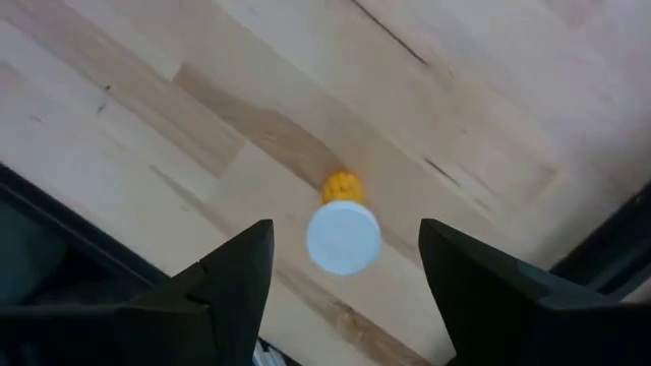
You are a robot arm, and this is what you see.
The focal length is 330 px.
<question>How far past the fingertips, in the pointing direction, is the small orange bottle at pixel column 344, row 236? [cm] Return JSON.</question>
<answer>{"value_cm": 1.3}</answer>
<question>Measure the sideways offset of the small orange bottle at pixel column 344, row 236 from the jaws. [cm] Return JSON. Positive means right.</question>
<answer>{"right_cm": -0.3}</answer>
